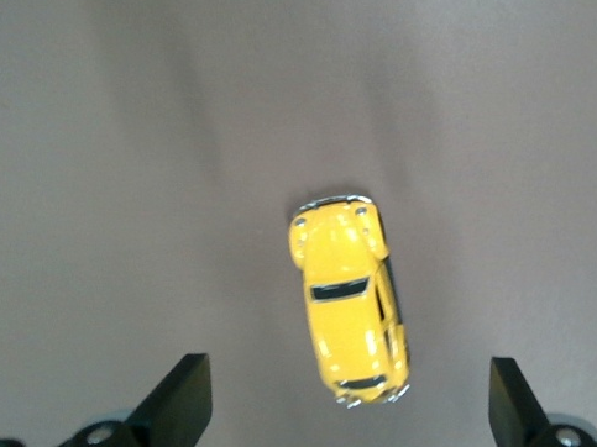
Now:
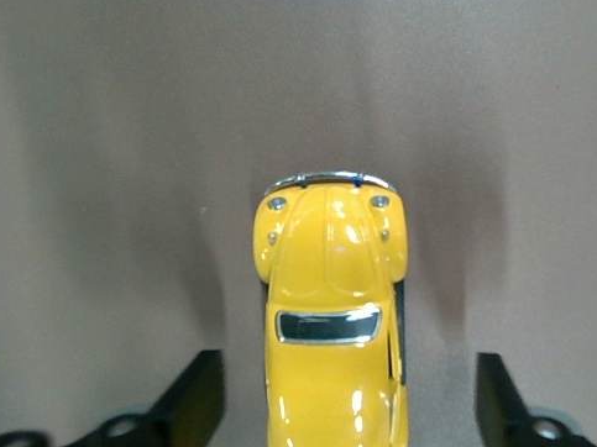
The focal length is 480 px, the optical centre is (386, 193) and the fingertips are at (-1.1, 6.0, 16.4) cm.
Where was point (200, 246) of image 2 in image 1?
[257, 253]
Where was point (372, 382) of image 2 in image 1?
[370, 319]
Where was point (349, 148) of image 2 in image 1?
[340, 180]
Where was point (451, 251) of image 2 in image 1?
[416, 234]
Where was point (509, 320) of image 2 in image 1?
[460, 272]
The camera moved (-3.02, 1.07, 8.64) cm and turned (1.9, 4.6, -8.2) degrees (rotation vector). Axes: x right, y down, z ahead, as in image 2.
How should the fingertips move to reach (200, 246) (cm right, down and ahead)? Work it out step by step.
Match in image 1: (257, 253)
Lens distortion: small
Corrected for the turn = (257, 253) rotated by (-1.9, -4.6, 8.2) degrees = (205, 249)
Parallax in x = 205 - 200 = 5 px, too small to triangulate
Depth ≈ 15.7 cm
Right of the camera = (x - centre x) * depth / focal length = (200 - 386) * 15.7 / 480 = -6.1 cm
Down from the camera = (y - centre y) * depth / focal length = (246 - 193) * 15.7 / 480 = 1.7 cm
Offset = (right, down, depth) - fingertips = (-6.1, 1.7, 15.7) - (-1.1, 6.0, 16.4) = (-5.0, -4.3, -0.7) cm
Between the fingers? no
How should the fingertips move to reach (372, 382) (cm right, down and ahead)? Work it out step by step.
Match in image 1: (370, 319)
Lens distortion: small
Corrected for the turn = (370, 319) rotated by (-1.9, -4.6, 8.2) degrees = (312, 331)
Parallax in x = 312 - 372 = -60 px
Pixels from centre = 312 - 386 = -74 px
Depth = (focal length * move right - pixels from centre * move ahead) / parallax = (480 * (-3.02) - (-74) * 8.64) / (-60) = (-1449.6 - (-639.36)) / (-60) = -810.24 / (-60) = 13.5 cm
Right of the camera = (x - centre x) * depth / focal length = (372 - 386) * 13.5 / 480 = -0.4 cm
Down from the camera = (y - centre y) * depth / focal length = (382 - 193) * 13.5 / 480 = 5.3 cm
Offset = (right, down, depth) - fingertips = (-0.4, 5.3, 13.5) - (-1.1, 6.0, 16.4) = (0.7, -0.7, -2.9) cm
Between the fingers? maybe
